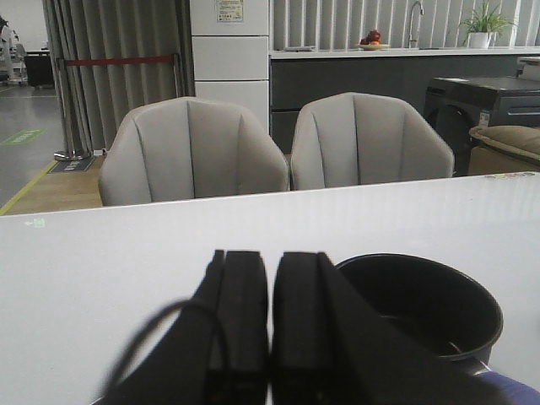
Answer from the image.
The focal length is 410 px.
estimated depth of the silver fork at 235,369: no silver fork in view
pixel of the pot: 422,305
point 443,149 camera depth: 44.6 in
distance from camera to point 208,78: 105.7 in
